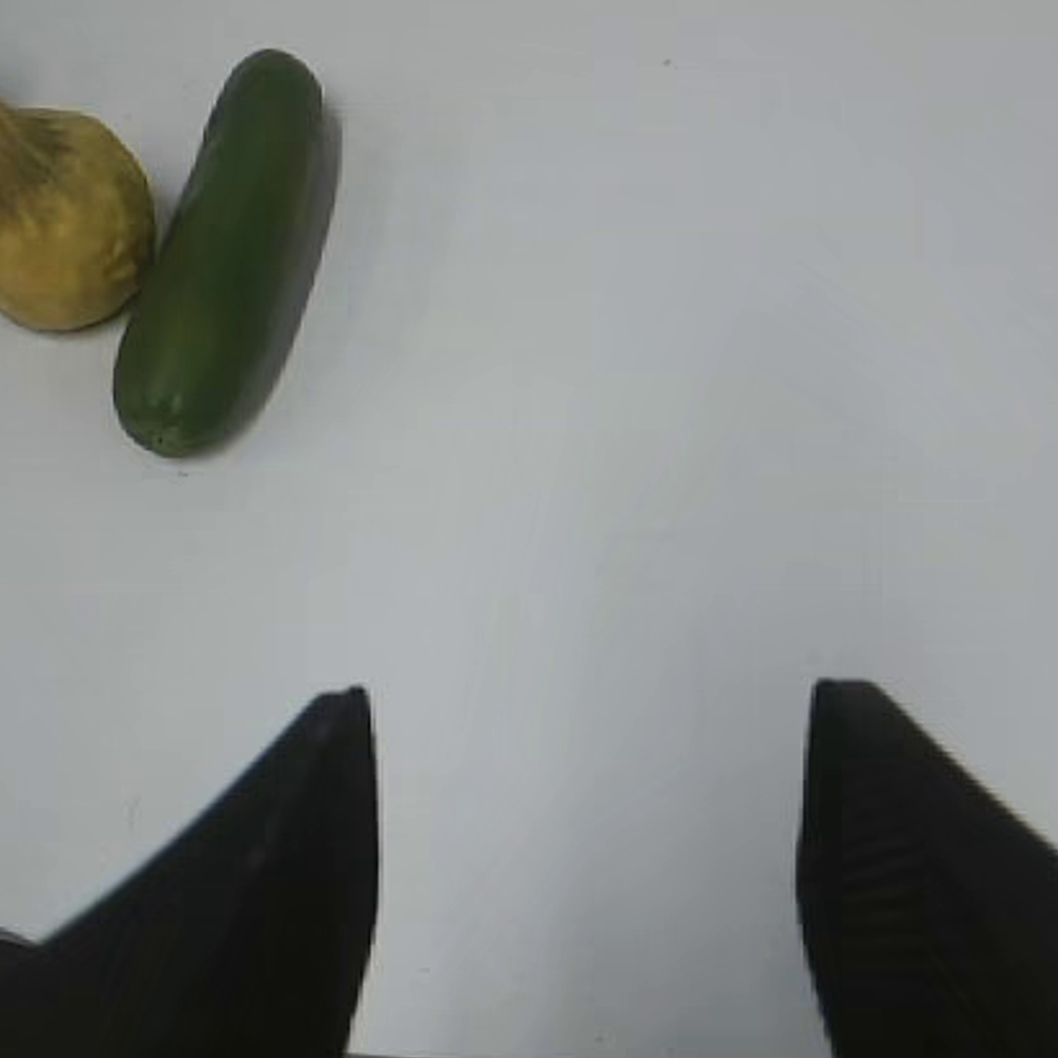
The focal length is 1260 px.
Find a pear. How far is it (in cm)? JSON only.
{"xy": [42, 194], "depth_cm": 39.4}
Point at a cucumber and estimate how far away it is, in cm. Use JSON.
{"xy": [209, 335], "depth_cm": 39.2}
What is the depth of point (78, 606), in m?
0.380
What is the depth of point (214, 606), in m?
0.380
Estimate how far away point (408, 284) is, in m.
0.451
